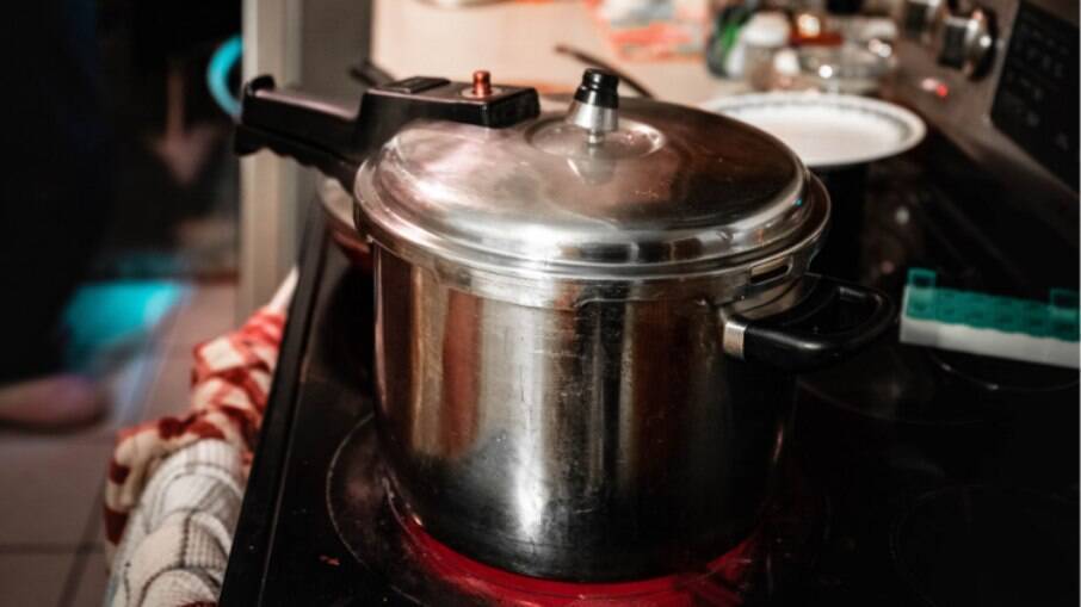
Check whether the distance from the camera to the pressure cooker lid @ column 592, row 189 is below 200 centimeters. Yes.
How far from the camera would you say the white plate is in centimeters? Maybe 144.5 centimeters.
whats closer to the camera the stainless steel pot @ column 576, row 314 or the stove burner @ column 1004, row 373 The stainless steel pot, I think.
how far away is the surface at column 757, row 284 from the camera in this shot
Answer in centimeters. Roughly 89.4 centimeters from the viewpoint.
